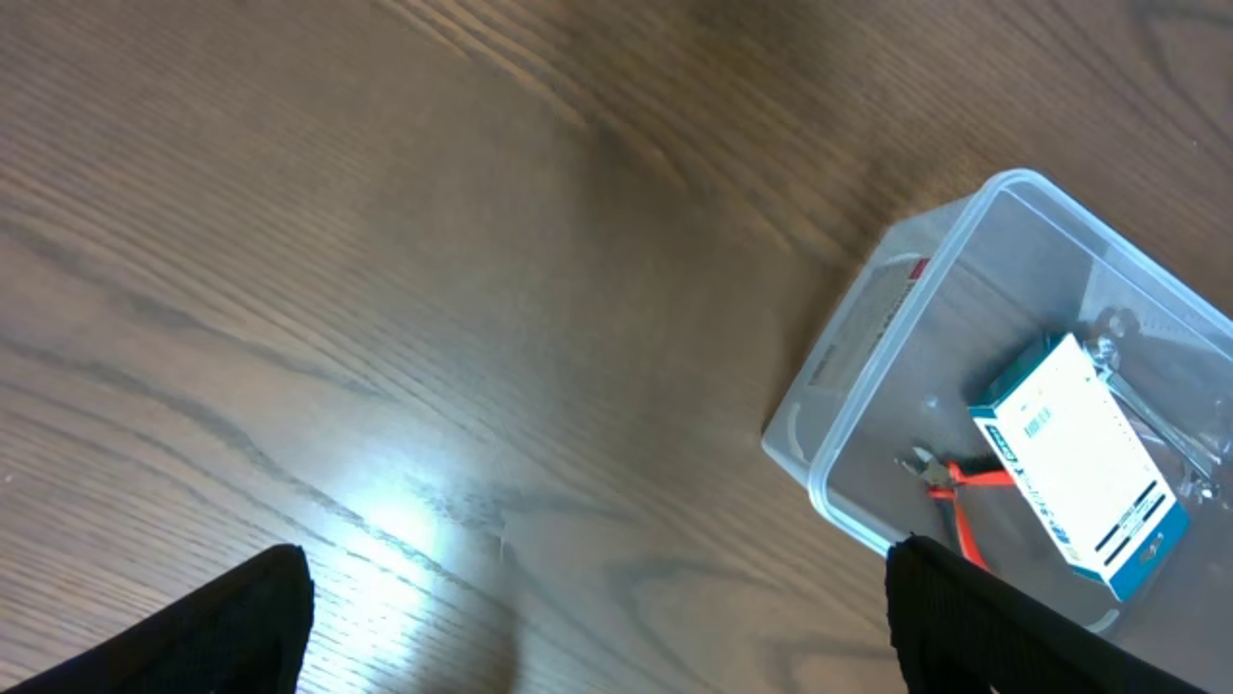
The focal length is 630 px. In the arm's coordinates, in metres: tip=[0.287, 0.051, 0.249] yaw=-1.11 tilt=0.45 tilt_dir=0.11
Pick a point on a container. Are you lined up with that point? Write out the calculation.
Container: at (998, 270)
Going straight down, the gripper lands at: (541, 392)
Error right in the picture ≈ 0.279 m
Error up in the picture ≈ 0.075 m
Picture right, in the arm's axes = (cos(yaw), sin(yaw)) = (cos(-1.11), sin(-1.11)) = (0.445, -0.896)
Picture up, in the arm's axes = (-sin(yaw), cos(yaw)) = (0.896, 0.445)
Move = error right × picture right + error up × picture up = 0.279 × (0.445, -0.896) + 0.075 × (0.896, 0.445) = (0.191, -0.217) m
New position = tip + move = (0.287, 0.051) + (0.191, -0.217) = (0.478, -0.166) m
Distance to move = √(0.191² + (-0.217)²) = 0.289 m
Lined up (within 0.02 m)? 0.289 ≥ 0.02, so no
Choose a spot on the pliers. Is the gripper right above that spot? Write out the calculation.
Pliers: at (944, 479)
Going straight down, the gripper lands at: (541, 392)
Error right in the picture ≈ 0.251 m
Error up in the picture ≈ -0.055 m
Picture right, in the arm's axes = (cos(yaw), sin(yaw)) = (cos(-1.11), sin(-1.11)) = (0.445, -0.896)
Picture up, in the arm's axes = (-sin(yaw), cos(yaw)) = (0.896, 0.445)
Move = error right × picture right + error up × picture up = 0.251 × (0.445, -0.896) + (-0.055) × (0.896, 0.445) = (0.062, -0.249) m
New position = tip + move = (0.287, 0.051) + (0.062, -0.249) = (0.349, -0.198) m
Distance to move = √(0.062² + (-0.249)²) = 0.257 m
Lined up (within 0.02 m)? 0.257 ≥ 0.02, so no
